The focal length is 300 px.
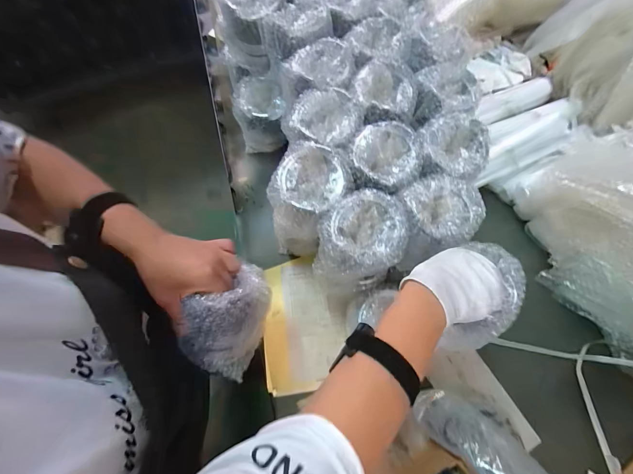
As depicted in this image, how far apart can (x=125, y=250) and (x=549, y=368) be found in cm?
72.0

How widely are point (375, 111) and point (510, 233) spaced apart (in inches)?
16.56

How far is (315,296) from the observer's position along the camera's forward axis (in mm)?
555

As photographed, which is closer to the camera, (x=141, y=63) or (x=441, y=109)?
(x=441, y=109)

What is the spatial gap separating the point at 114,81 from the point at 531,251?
6.282 ft

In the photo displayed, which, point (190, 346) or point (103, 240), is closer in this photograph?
point (103, 240)

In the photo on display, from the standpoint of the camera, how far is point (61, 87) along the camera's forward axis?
1441mm

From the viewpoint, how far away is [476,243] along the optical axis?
0.404 m

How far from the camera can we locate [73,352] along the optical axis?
20.6 centimetres

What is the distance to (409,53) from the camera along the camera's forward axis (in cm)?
53.1

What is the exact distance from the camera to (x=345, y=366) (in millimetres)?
279

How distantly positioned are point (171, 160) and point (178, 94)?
0.387 metres

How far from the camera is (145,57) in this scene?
4.858 feet

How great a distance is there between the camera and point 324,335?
21.39 inches

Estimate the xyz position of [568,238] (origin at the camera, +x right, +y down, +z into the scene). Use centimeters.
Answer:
(44.6, 0.2, 52.5)

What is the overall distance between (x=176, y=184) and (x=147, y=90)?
539mm

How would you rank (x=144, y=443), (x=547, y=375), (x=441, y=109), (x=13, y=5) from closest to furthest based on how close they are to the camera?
1. (x=144, y=443)
2. (x=441, y=109)
3. (x=547, y=375)
4. (x=13, y=5)

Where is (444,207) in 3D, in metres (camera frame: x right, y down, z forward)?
(0.182, -0.042, 0.423)

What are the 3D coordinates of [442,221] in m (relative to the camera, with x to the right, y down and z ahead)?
(0.174, -0.022, 0.413)

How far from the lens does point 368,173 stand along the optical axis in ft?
1.406

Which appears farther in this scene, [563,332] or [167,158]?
[167,158]

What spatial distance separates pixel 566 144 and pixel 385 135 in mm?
434

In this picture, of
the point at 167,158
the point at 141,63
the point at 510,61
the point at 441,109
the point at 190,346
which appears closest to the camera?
the point at 190,346
